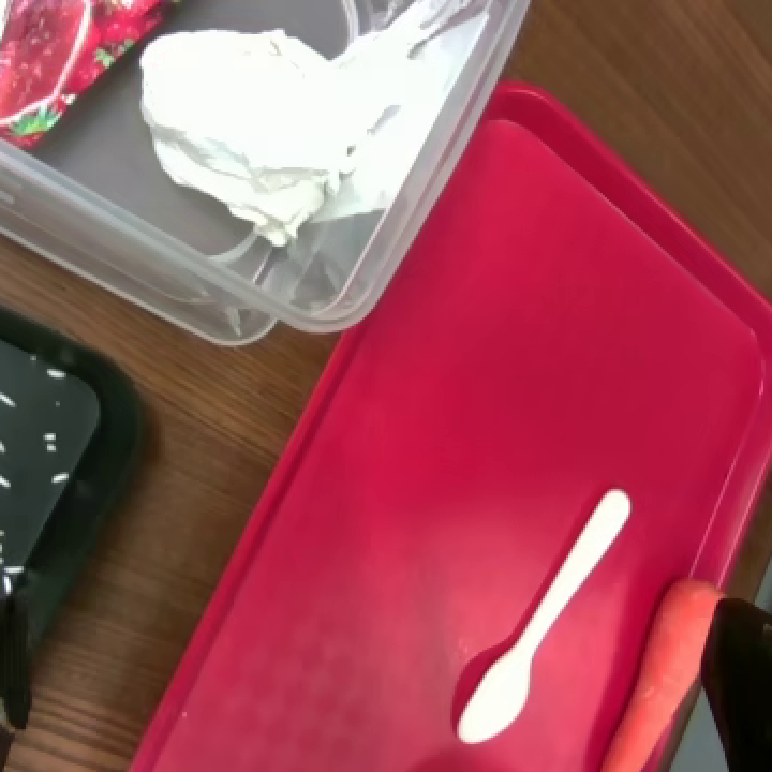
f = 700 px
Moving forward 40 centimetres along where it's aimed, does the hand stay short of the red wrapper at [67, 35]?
no
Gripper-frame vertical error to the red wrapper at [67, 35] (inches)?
up by 3.0
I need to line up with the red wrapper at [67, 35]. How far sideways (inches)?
left by 4.2
